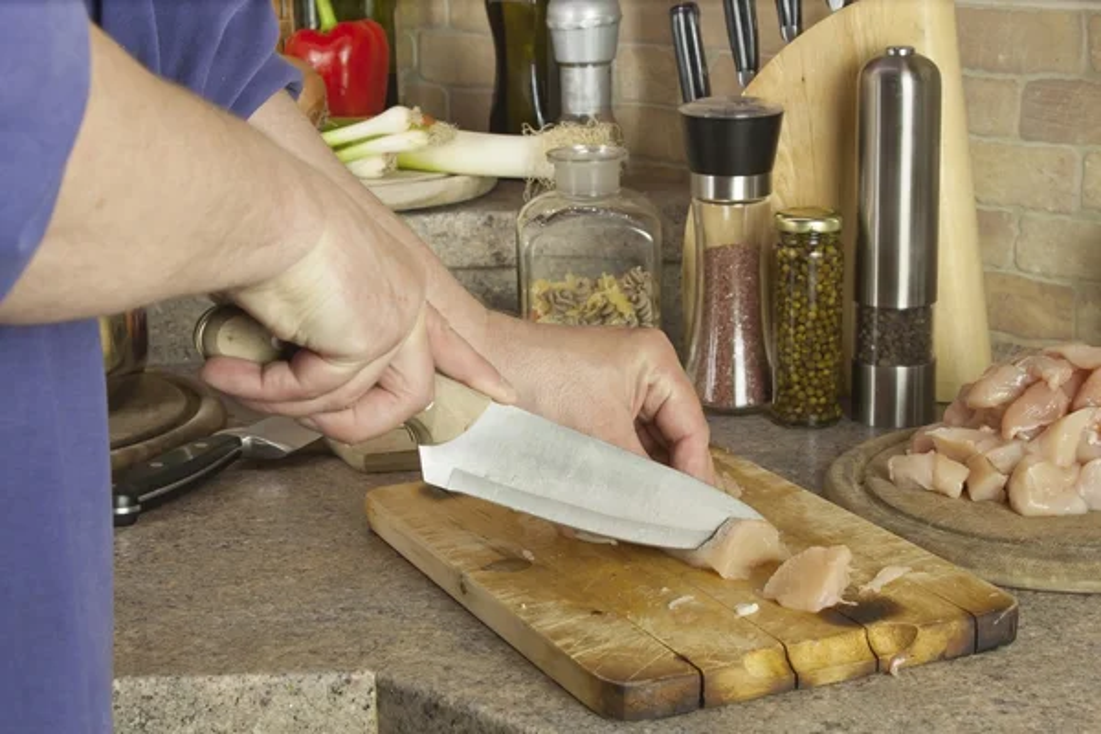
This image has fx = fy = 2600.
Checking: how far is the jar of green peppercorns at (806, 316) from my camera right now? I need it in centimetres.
151.8 centimetres.
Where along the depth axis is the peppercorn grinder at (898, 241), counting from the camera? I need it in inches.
59.4 inches.
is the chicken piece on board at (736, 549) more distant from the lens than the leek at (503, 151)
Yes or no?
No.
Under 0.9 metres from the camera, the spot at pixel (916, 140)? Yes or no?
No.
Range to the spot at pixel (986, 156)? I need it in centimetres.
164.4 centimetres.
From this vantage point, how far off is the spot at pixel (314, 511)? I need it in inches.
56.4 inches.
